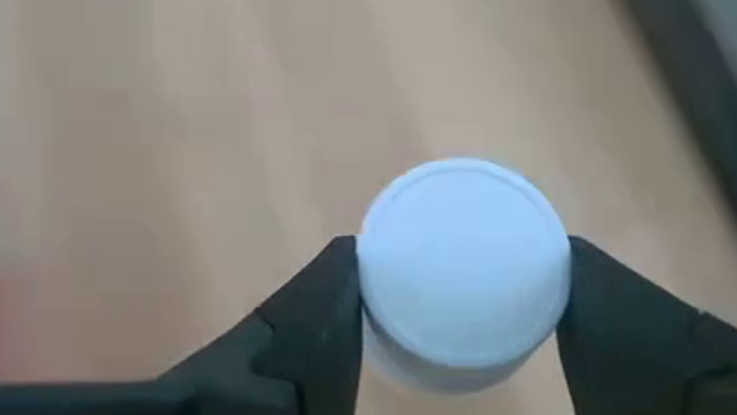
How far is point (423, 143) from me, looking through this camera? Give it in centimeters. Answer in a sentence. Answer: The camera is 21.5 centimeters from point (423, 143).
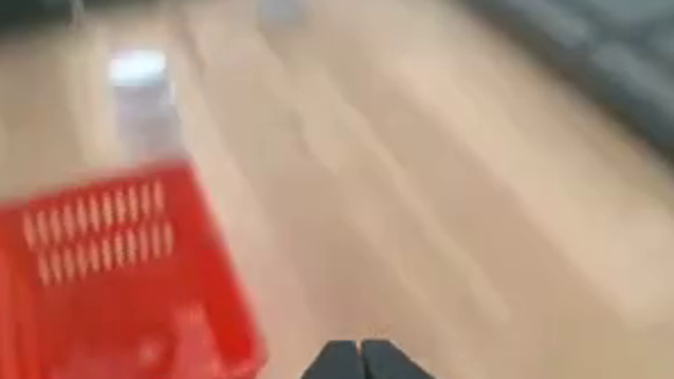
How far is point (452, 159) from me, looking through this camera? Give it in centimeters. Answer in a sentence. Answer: The camera is 47.2 centimeters from point (452, 159).
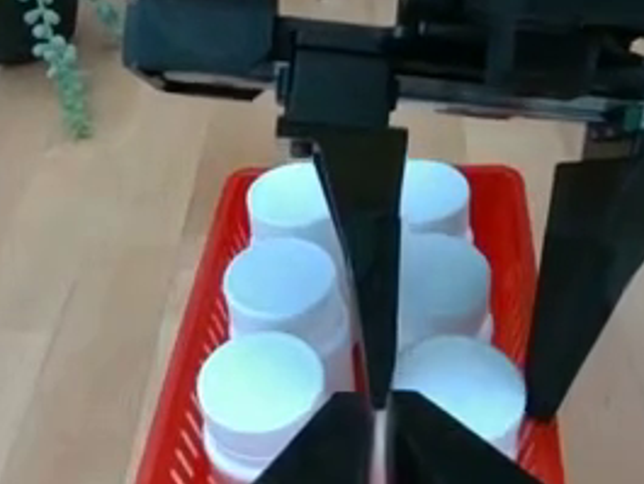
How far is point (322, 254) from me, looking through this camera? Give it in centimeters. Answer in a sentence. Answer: The camera is 24.6 centimeters from point (322, 254).
